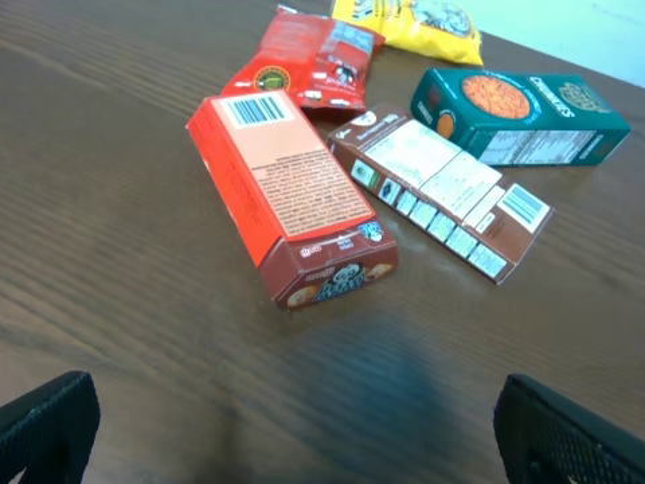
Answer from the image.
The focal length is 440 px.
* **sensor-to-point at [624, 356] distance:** 0.28 metres
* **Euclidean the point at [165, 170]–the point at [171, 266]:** 0.08 metres
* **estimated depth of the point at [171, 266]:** 0.24 metres
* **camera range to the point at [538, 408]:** 0.08 metres
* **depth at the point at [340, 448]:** 0.20 metres
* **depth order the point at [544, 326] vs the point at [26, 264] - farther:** The point at [544, 326]
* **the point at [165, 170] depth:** 0.28 metres
